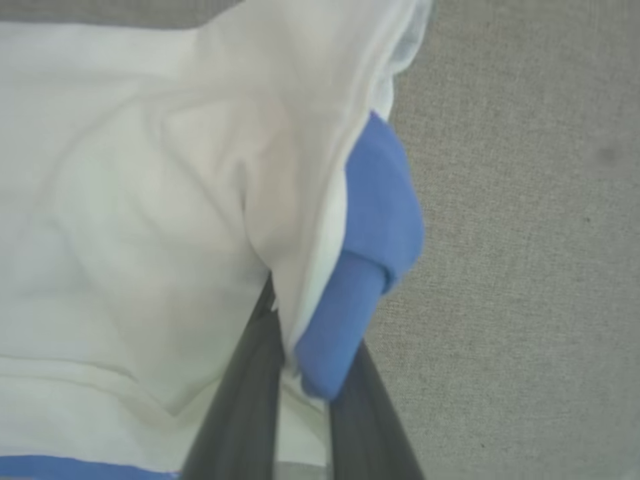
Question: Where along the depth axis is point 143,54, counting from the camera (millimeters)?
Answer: 112 millimetres

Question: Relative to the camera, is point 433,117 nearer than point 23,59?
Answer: No

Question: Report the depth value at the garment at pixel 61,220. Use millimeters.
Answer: 110 millimetres

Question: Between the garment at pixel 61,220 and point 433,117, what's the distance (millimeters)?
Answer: 155 millimetres

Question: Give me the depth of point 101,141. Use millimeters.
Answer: 111 millimetres

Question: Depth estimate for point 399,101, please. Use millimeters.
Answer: 142 millimetres

